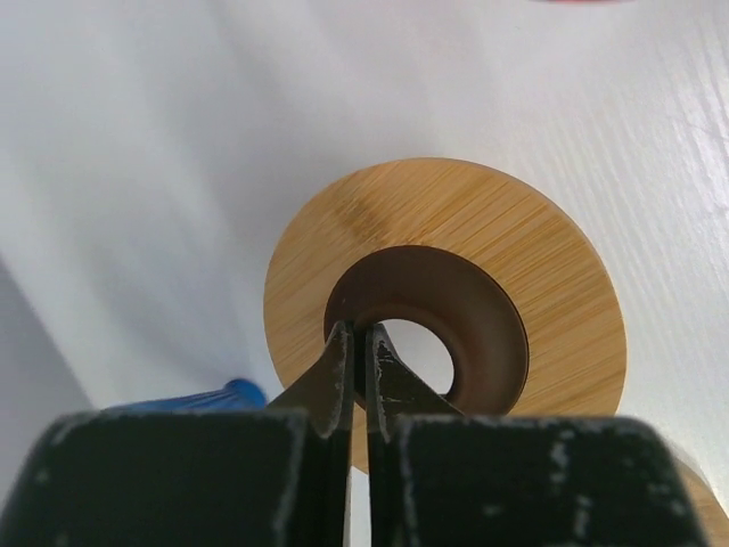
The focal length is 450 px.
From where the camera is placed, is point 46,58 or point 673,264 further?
point 46,58

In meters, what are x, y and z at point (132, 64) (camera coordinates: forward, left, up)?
(0.220, 0.118, 0.106)

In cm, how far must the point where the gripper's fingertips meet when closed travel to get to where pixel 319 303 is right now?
1.8

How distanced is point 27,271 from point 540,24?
0.319 m

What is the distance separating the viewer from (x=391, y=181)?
0.134m

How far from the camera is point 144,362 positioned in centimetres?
27.9

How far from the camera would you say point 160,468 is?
32mm

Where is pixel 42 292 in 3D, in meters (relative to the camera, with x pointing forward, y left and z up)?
(0.283, 0.209, -0.010)

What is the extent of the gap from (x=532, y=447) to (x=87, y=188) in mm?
283

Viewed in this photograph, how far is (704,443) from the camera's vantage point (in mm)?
204

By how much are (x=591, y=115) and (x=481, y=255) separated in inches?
3.69

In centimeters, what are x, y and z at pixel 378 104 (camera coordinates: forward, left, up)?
(19.6, -0.5, 7.6)

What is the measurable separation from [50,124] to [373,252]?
0.714 ft

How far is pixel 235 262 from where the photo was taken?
0.239m

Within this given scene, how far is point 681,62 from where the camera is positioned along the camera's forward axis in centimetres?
16.4

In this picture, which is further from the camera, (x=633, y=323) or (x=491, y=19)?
(x=633, y=323)

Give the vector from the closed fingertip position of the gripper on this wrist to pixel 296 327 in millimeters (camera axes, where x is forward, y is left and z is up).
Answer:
(10, 24, 0)

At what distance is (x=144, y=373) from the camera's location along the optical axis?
281mm

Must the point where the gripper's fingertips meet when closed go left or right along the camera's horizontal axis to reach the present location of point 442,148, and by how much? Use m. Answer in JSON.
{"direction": "right", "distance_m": 0.034}

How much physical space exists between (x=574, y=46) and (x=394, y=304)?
126mm

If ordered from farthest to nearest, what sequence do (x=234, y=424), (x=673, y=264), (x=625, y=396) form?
1. (x=625, y=396)
2. (x=673, y=264)
3. (x=234, y=424)

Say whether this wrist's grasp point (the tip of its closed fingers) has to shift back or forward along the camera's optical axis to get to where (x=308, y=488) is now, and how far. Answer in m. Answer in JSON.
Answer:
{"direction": "back", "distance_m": 0.107}

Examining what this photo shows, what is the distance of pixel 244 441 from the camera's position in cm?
3.3

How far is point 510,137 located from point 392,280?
94 millimetres

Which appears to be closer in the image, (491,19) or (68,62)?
(491,19)

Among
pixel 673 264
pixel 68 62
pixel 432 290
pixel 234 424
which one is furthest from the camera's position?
pixel 68 62

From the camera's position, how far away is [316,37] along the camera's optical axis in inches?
7.62
